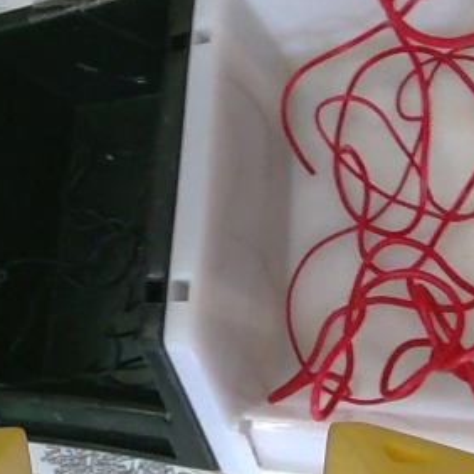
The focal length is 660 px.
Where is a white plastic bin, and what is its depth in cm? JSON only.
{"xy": [252, 24], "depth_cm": 24.9}
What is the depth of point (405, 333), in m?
0.241
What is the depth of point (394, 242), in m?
0.244
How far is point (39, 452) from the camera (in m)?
0.307
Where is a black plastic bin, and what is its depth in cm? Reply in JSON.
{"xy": [56, 89], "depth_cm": 32.9}
